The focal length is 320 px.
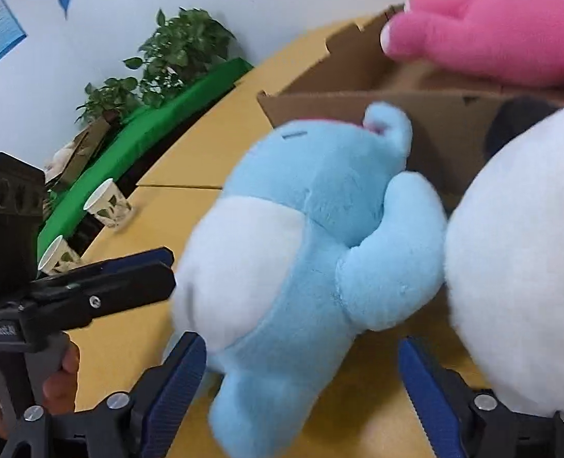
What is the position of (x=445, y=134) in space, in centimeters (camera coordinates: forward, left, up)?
(16.8, -9.8, 5.9)

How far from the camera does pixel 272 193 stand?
0.154 meters

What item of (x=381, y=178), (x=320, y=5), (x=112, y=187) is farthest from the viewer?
(x=320, y=5)

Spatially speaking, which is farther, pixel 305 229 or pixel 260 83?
pixel 260 83

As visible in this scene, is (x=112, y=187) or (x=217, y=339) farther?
(x=112, y=187)

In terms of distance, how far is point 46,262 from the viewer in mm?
414

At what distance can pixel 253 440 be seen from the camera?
0.380 ft

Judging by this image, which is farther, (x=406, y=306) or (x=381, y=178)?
(x=381, y=178)

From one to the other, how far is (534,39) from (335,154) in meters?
0.232

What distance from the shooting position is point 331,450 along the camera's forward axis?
0.460ft

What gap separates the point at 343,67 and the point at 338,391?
1.070ft

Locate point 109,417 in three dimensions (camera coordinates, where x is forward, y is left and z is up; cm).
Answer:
(6.4, 4.7, -4.9)

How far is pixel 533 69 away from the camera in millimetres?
196

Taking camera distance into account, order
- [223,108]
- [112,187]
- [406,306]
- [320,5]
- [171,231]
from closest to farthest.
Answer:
[406,306] < [171,231] < [112,187] < [223,108] < [320,5]

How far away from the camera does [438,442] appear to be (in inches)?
2.65

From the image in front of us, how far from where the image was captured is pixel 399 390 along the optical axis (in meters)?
0.147

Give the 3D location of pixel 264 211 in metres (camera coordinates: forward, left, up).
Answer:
(0.149, 0.008, 0.008)

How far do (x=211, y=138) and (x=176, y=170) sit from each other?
0.085 metres

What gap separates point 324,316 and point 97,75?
2.366 m

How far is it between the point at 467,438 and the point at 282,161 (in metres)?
0.145

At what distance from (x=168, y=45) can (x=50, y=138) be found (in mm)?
1301

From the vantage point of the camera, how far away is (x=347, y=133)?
0.160 metres

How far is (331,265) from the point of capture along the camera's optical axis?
0.136 metres
